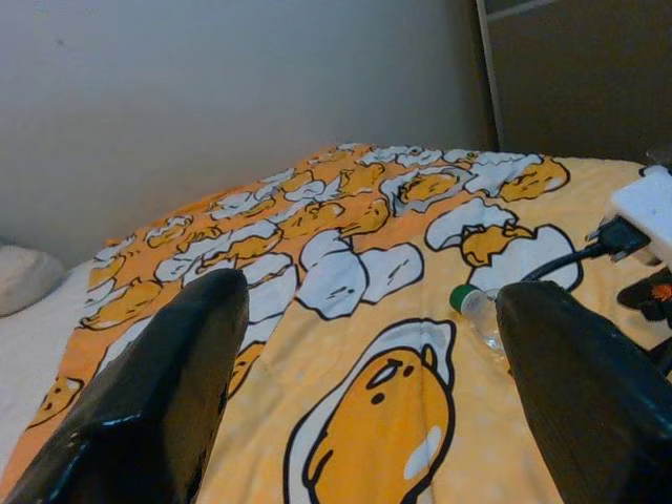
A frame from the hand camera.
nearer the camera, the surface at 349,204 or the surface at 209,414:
surface at 209,414
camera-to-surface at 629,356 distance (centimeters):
6.6
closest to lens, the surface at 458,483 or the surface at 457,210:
surface at 458,483
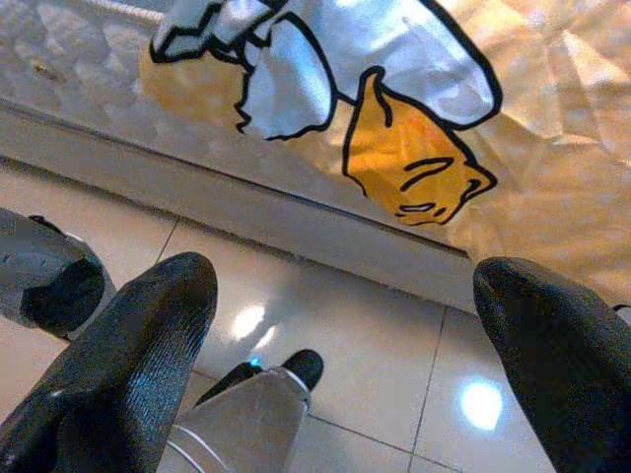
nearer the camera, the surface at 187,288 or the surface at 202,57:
surface at 187,288
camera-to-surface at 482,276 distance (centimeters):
9.9
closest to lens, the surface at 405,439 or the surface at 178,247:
surface at 405,439
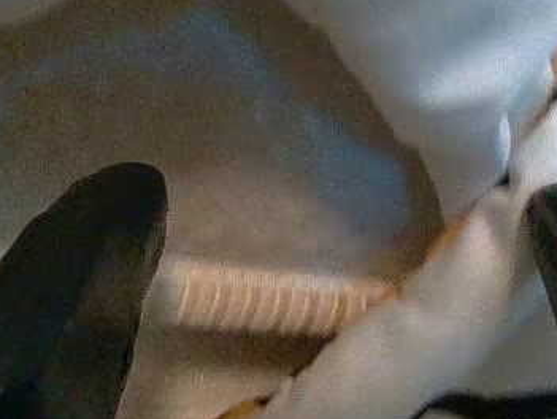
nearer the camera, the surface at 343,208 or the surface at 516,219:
surface at 516,219
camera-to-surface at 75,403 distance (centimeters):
7.0
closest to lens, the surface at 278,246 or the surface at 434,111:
surface at 434,111
